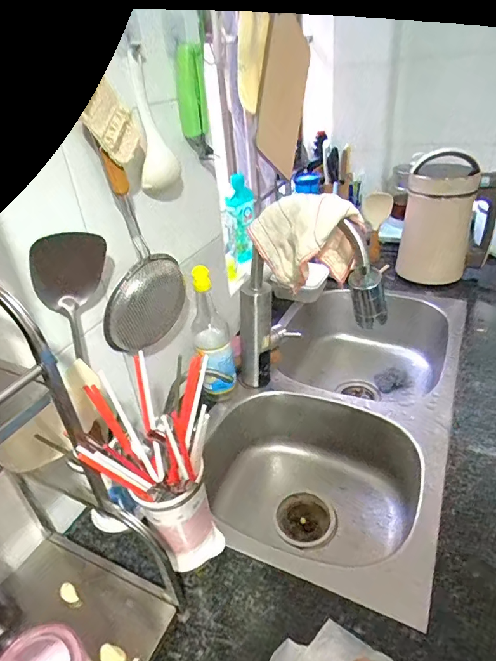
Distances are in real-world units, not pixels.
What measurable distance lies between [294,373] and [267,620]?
0.74 metres

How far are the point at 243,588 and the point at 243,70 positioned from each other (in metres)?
1.04

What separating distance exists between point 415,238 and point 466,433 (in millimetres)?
667

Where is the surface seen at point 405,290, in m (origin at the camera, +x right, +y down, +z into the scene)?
(0.417, -0.106, 1.125)

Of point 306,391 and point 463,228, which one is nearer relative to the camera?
point 306,391

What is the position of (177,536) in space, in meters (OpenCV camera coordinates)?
(-0.088, 0.259, 0.534)

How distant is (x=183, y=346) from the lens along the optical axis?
773 millimetres

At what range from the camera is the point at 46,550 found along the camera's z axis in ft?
1.88

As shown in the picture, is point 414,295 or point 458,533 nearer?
point 458,533

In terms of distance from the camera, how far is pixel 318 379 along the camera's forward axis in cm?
119.8

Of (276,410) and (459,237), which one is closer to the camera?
(276,410)

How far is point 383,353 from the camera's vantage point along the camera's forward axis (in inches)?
45.44

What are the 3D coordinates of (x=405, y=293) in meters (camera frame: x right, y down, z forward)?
(0.413, -0.097, 1.114)

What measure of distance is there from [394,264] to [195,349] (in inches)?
32.49

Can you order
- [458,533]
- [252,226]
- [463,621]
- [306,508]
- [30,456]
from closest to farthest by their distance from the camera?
1. [30,456]
2. [463,621]
3. [458,533]
4. [252,226]
5. [306,508]

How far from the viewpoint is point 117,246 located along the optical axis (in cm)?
59.1

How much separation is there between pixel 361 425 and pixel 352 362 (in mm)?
409

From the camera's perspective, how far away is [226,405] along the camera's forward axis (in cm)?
83.3

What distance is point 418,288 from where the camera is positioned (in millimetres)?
1137

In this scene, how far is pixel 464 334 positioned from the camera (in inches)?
35.91

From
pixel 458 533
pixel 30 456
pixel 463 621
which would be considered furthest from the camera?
pixel 458 533

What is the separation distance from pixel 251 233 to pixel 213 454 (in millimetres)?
449

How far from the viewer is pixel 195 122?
692mm
